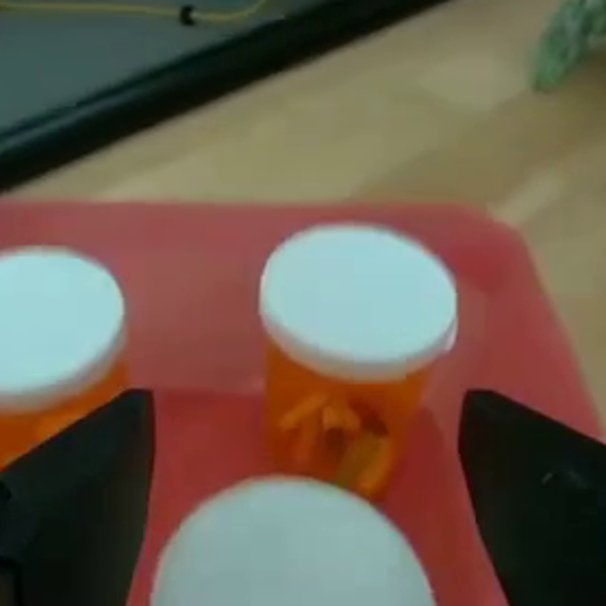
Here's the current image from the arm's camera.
Query: What's the minimum gripper opening that fits around the white cap at pixel 357,289, in cm? Leave out the unit.
Result: 4.2
